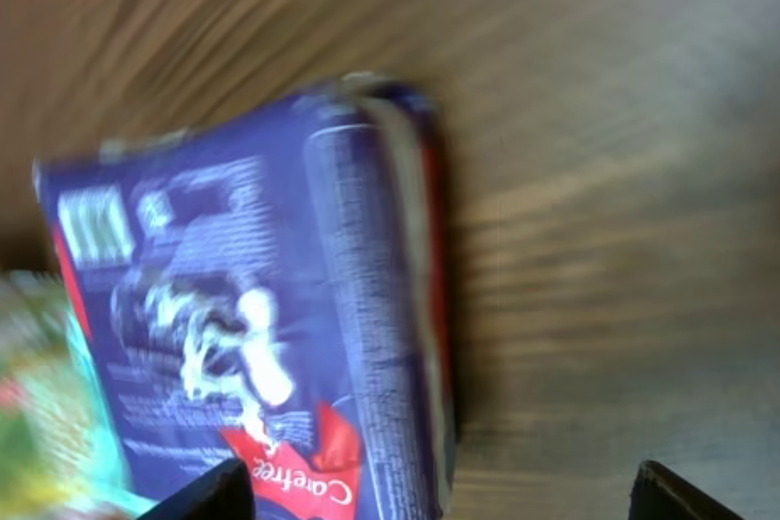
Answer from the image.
how far is the barcode in front of gripper along the direction its pointing
Answer in a sentence.
Answer: Moving straight along its axis, the tool tip reaches the level of the barcode after 8.2 cm.
gripper has to go left to reach the barcode?
Answer: yes
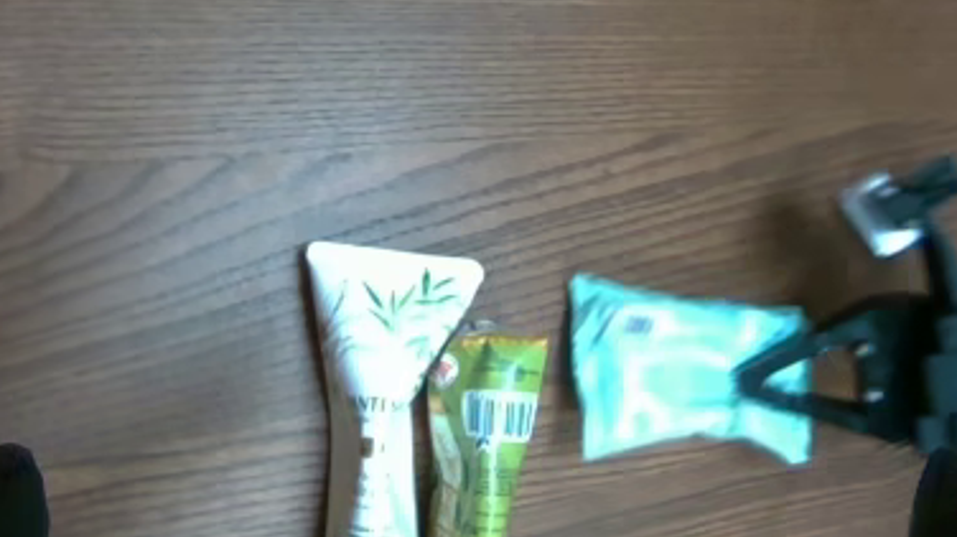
how far is the green packet at pixel column 487, row 375 in front of gripper along the direction its pointing
Answer in a sentence.
Answer: Moving straight along its axis, the tool tip reaches the level of the green packet at pixel column 487, row 375 after 21.0 cm.
gripper has to go left to reach the white Pantene tube?
Answer: yes
